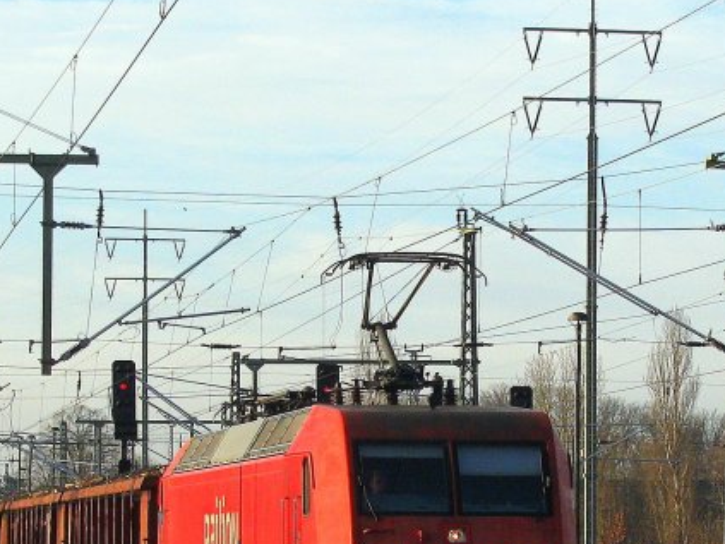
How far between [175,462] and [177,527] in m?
1.01

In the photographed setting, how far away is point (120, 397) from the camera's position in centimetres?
3460

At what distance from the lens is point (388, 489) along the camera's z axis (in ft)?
56.3

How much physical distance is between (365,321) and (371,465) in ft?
24.3

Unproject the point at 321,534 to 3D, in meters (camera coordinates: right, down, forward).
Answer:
(-0.37, 2.34, 17.47)

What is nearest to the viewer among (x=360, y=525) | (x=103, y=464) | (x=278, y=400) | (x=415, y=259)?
(x=360, y=525)

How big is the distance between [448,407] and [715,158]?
9312 millimetres

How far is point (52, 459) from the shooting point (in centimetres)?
6012

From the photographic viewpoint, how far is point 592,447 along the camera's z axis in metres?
36.5

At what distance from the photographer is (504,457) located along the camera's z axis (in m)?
17.6

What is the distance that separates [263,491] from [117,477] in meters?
12.7

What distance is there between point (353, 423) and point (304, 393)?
3.34 metres

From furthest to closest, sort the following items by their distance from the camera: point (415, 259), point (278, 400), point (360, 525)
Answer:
point (415, 259)
point (278, 400)
point (360, 525)

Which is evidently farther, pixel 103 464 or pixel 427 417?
pixel 103 464

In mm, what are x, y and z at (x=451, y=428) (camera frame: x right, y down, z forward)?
(801, 1402, 17610)

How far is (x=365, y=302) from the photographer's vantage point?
25.4m

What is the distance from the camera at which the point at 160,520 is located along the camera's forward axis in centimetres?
2612

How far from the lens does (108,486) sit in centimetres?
3083

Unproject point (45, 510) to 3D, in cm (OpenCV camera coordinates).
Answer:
(-615, 462, 3800)

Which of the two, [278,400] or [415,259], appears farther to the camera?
[415,259]

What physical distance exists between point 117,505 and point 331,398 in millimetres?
10189

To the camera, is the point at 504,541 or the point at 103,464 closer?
the point at 504,541

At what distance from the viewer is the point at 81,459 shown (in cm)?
7128
